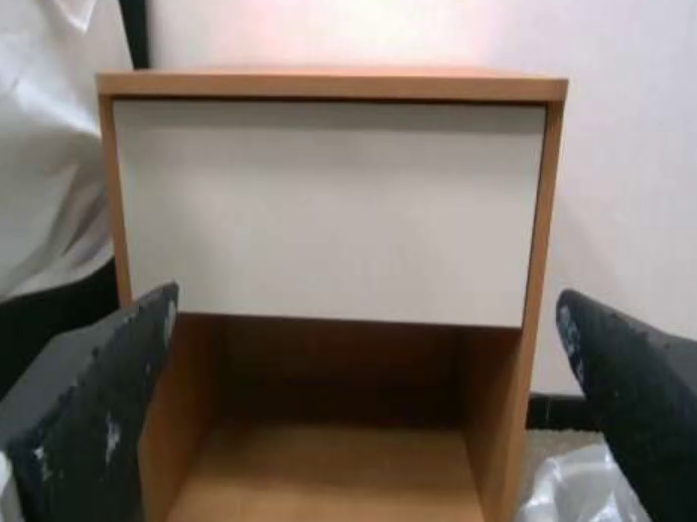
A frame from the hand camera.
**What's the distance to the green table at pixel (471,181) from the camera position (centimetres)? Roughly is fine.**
no green table in view

**At which pixel can you see the table, and how far away, in centimetres?**
(330,208), 42 centimetres

**Need depth of the point at (488,113) from the camera. (in centimetres) Roughly is fine.**
approx. 40 centimetres

